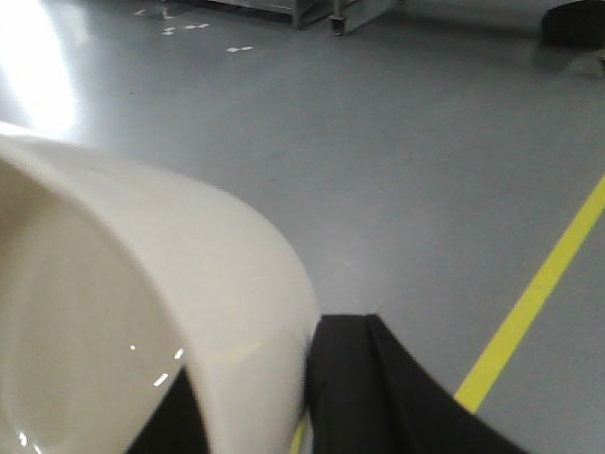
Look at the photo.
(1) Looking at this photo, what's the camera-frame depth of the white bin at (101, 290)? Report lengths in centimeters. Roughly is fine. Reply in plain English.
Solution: The white bin at (101, 290) sits about 17 cm away.
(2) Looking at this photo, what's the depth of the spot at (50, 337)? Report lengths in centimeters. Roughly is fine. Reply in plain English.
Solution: The spot at (50, 337) sits about 17 cm away.
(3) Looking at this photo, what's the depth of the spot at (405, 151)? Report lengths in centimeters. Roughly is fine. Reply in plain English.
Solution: The spot at (405, 151) sits about 203 cm away.
